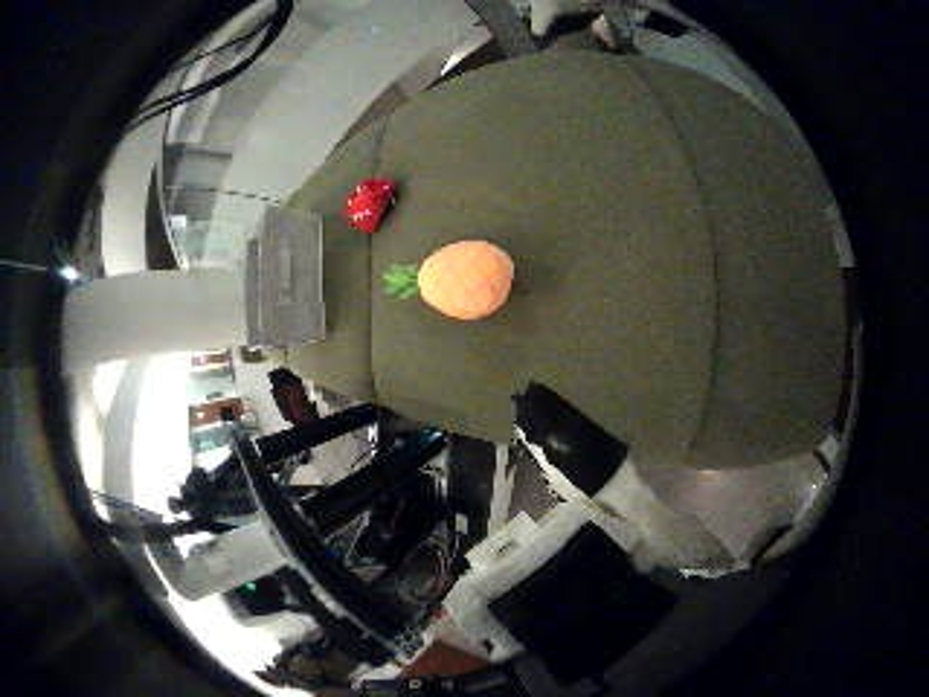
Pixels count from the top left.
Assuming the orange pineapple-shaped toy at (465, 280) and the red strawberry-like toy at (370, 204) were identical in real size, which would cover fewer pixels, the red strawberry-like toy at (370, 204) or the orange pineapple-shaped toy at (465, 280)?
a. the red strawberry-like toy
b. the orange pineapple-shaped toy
a.

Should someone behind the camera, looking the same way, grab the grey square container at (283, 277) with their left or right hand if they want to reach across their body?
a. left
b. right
b.

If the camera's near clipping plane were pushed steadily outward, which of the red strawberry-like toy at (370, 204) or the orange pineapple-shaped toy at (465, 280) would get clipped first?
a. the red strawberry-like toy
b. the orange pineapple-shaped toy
b.

